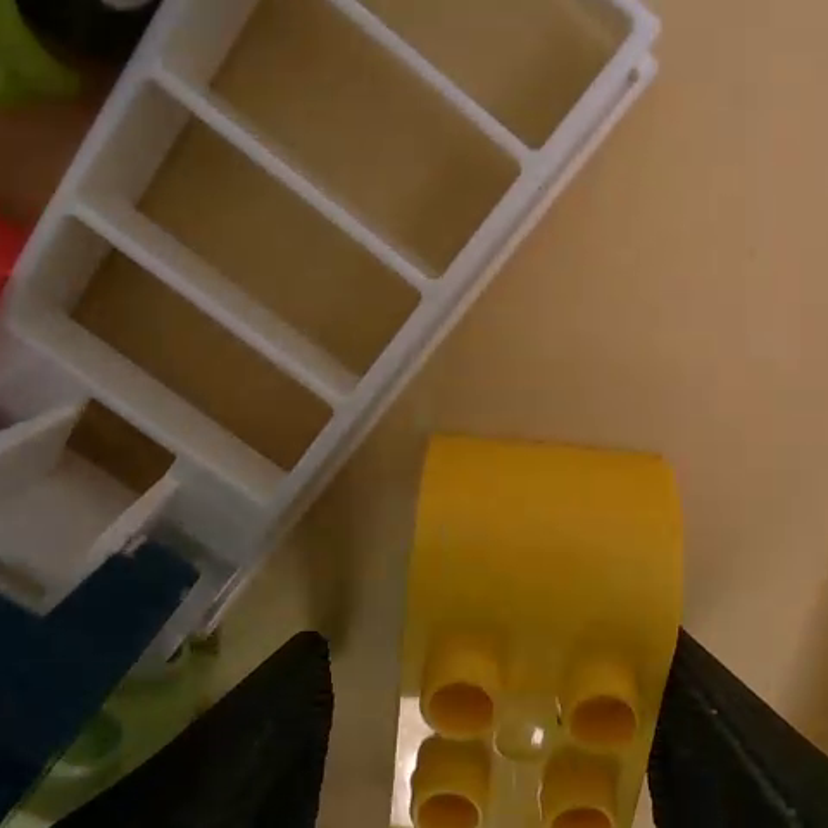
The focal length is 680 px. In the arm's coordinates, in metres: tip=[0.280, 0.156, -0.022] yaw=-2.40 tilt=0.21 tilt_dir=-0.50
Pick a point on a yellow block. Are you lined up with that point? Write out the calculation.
Yellow block: at (551, 537)
Where the gripper would land: (487, 664)
Offset right in the picture ≈ 0.008 m
Offset up in the picture ≈ 0.025 m
Picture right, in the arm's axes = (cos(yaw), sin(yaw)) = (cos(-2.40), sin(-2.40)) = (-0.737, -0.675)
Picture up, in the arm's axes = (-sin(yaw), cos(yaw)) = (0.675, -0.737)
Move = offset right × picture right + offset up × picture up = 0.008 × (-0.737, -0.675) + 0.025 × (0.675, -0.737) = (0.011, -0.024) m
Target = tip + move = (0.280, 0.156) + (0.011, -0.024) = (0.291, 0.132) m
Distance to move = √(0.011² + (-0.024)²) = 0.026 m
Lined up (within 0.02 m)? 0.026 ≥ 0.02, so no
